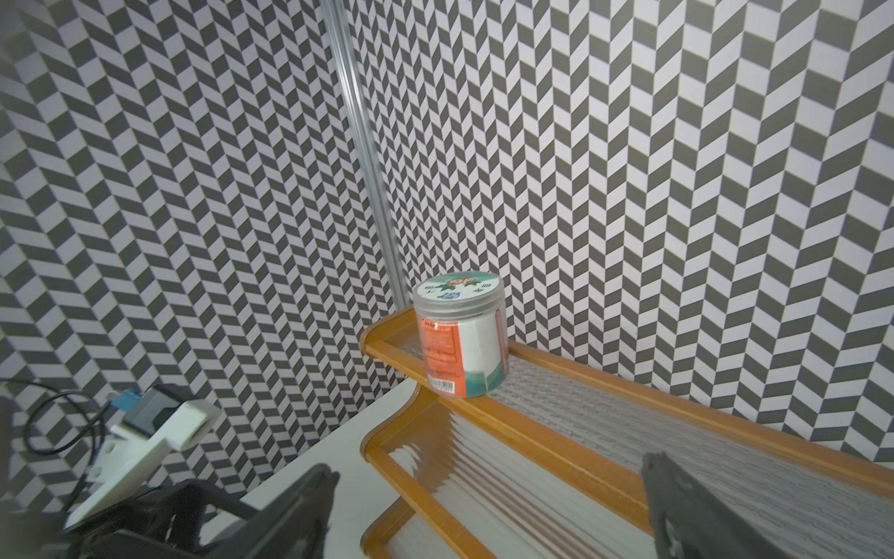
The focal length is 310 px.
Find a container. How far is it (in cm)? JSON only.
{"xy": [457, 301], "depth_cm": 25.1}
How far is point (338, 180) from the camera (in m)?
0.684
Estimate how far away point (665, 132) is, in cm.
36.2
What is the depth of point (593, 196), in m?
0.440
